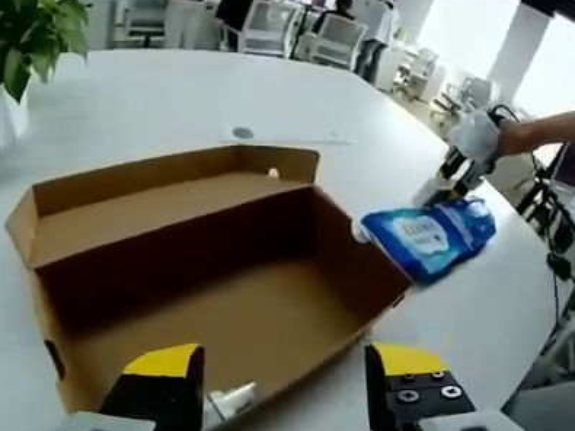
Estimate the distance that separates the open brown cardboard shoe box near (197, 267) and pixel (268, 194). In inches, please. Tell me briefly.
About 4.1 inches, straight-line.

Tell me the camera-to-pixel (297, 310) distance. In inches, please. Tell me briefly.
Its depth is about 12.3 inches.

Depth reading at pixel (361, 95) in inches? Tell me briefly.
The camera is 38.4 inches from pixel (361, 95).

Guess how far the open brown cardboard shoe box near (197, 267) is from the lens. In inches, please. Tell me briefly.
Estimated at 11.8 inches.

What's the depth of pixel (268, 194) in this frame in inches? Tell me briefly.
Around 12.1 inches.

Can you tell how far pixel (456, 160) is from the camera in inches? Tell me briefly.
Pixel (456, 160) sits about 19.4 inches away.

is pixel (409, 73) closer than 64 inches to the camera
No.

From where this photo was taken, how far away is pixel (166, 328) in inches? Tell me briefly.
Depth: 10.2 inches.

